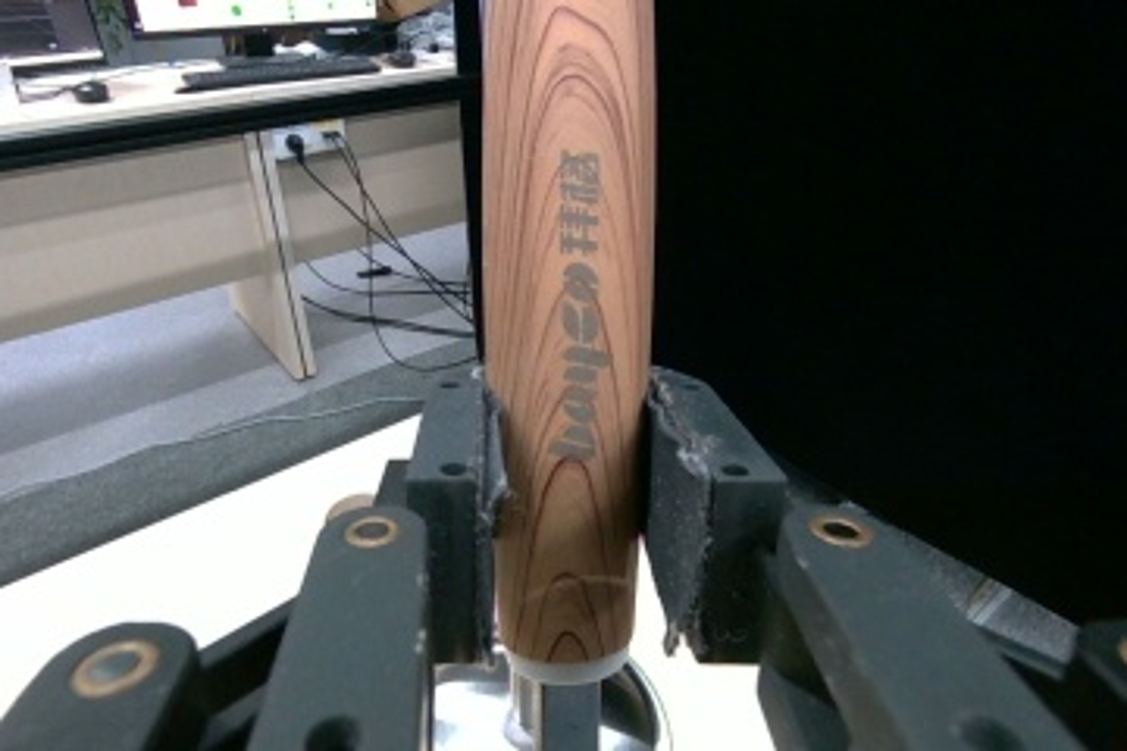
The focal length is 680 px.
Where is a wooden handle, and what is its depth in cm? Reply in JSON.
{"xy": [568, 73], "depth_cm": 9.0}
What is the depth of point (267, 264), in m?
1.650
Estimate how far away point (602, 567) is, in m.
0.109
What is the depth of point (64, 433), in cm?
166.1
